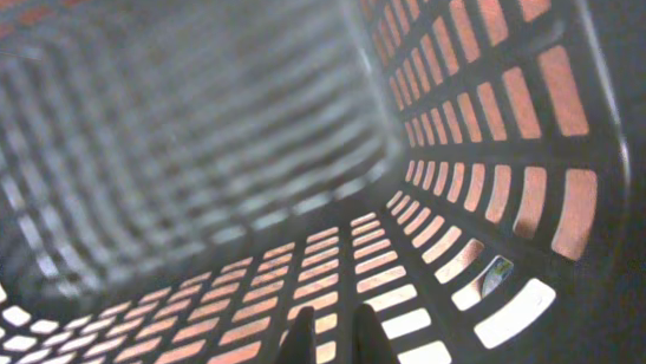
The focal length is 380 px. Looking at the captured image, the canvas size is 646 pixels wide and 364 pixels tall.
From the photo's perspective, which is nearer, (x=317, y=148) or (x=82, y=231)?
(x=317, y=148)

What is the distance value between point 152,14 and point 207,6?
4.3 cm

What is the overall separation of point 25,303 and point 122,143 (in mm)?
154

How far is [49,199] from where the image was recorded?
334 mm

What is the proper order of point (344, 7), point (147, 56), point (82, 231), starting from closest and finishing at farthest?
point (344, 7), point (147, 56), point (82, 231)

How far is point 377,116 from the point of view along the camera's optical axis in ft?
0.989

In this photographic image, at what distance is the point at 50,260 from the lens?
33.8 cm

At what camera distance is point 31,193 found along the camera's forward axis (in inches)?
13.17

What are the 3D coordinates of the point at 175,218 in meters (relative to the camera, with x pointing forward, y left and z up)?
(0.327, 0.124, -0.030)

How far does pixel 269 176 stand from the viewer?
0.316 meters

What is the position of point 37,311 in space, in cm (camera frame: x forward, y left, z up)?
(32.7, 23.8, -10.8)

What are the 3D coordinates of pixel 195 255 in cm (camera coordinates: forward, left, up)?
(32.4, 10.6, -6.2)

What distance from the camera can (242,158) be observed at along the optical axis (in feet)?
1.037

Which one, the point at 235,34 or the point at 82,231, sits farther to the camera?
the point at 82,231

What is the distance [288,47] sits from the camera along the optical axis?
0.973 feet

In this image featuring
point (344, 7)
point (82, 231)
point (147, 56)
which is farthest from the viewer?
point (82, 231)

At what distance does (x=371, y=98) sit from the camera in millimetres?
300

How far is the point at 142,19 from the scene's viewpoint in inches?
11.81

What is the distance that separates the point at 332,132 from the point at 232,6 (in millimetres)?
121

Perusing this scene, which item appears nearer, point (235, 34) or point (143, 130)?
point (235, 34)

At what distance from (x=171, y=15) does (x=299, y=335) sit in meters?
0.292

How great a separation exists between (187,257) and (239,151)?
99 mm

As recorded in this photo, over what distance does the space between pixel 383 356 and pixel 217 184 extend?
0.272 metres
